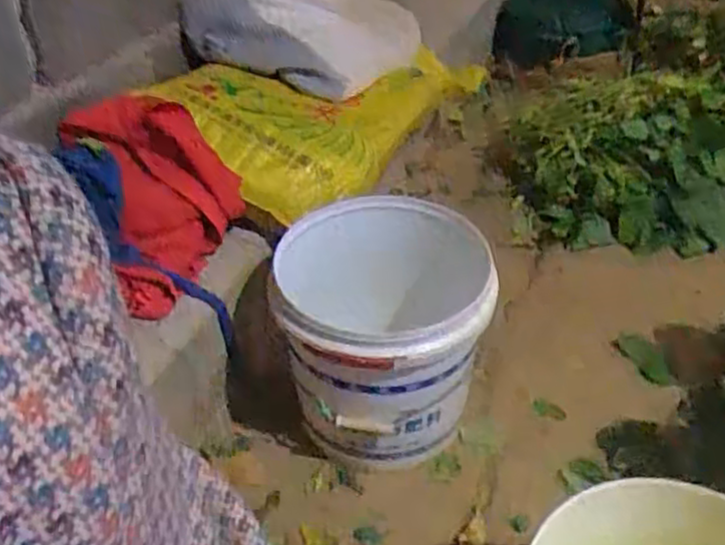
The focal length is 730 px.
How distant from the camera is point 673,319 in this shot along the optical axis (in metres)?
1.102

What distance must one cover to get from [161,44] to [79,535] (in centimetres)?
101.8

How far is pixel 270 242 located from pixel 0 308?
2.490ft

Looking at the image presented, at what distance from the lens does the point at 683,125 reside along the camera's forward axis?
1.287m

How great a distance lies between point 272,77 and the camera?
106.0 centimetres

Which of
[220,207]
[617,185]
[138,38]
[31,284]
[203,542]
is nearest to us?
[31,284]

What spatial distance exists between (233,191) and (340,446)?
0.341 metres

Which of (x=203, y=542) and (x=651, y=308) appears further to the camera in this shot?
(x=651, y=308)

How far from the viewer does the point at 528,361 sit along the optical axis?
3.387ft

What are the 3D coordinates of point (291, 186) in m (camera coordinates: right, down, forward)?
(-0.089, -0.108, 0.923)

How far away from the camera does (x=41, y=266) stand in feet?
0.619

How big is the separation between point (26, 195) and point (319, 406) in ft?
2.252

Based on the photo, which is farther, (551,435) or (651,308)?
(651,308)

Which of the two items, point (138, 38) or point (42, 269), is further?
point (138, 38)

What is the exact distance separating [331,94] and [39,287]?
876 millimetres

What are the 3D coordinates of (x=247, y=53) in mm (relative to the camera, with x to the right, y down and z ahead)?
(-165, -315, 1051)

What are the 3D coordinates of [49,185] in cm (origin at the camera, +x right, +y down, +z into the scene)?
(-8.4, -2.3, 19.6)

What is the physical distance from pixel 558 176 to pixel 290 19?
53.4 cm

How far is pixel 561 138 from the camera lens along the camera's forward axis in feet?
4.241

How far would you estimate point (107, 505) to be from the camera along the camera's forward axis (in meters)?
0.191

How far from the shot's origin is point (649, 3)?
1.778 meters

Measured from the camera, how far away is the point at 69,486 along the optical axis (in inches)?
7.20

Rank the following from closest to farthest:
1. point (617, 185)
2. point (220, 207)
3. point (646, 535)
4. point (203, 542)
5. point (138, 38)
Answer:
point (203, 542) < point (646, 535) < point (220, 207) < point (138, 38) < point (617, 185)
